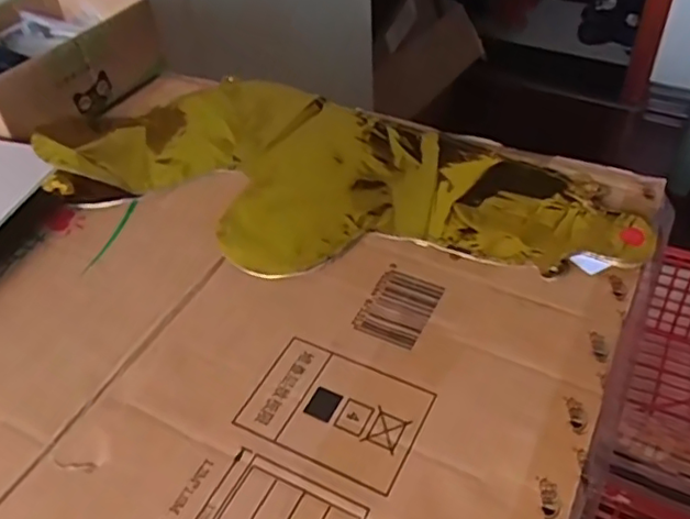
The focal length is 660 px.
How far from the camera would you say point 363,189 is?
0.48 meters

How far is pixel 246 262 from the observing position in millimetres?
435

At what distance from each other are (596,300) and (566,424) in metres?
0.10

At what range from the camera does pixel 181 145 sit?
54.0 cm

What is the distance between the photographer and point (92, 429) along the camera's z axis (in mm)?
351

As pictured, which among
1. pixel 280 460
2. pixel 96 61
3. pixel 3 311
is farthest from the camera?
pixel 96 61

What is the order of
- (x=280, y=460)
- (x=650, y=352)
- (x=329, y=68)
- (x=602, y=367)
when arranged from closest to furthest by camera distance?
(x=280, y=460) < (x=602, y=367) < (x=650, y=352) < (x=329, y=68)

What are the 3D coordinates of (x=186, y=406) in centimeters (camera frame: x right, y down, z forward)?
(-8.6, 7.9, 35.9)

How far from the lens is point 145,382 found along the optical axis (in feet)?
1.22

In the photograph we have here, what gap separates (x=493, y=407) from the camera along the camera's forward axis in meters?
0.35

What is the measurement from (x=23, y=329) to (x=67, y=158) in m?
0.15

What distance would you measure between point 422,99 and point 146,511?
5.639 ft

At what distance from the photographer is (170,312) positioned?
407 mm

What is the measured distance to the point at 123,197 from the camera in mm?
503

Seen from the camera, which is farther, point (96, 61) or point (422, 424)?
point (96, 61)

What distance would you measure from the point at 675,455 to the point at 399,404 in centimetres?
46.9

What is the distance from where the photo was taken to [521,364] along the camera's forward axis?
375 millimetres

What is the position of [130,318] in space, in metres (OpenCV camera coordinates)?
(-0.133, 0.036, 0.410)

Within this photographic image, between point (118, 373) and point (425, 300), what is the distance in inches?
7.33

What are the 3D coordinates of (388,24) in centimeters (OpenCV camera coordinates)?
(11.4, -61.4, 173.7)

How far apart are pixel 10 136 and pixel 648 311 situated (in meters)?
0.79

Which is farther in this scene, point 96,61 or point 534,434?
point 96,61

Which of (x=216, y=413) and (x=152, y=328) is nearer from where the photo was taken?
(x=216, y=413)
